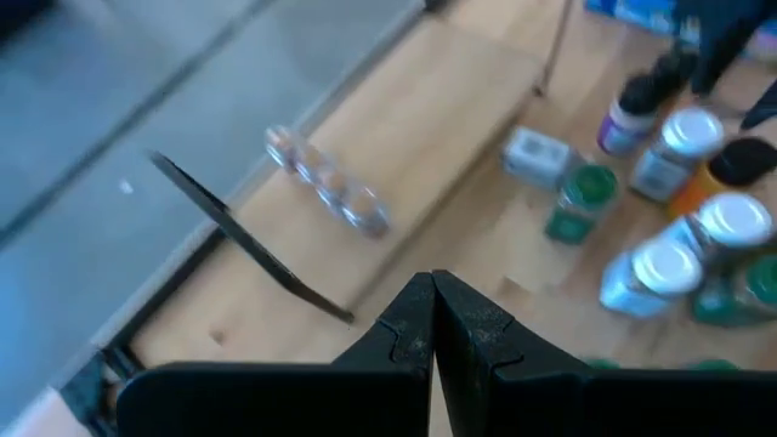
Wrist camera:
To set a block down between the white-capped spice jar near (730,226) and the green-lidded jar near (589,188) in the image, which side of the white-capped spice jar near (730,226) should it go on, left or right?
left
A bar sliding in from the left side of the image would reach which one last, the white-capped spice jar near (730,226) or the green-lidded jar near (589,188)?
the white-capped spice jar
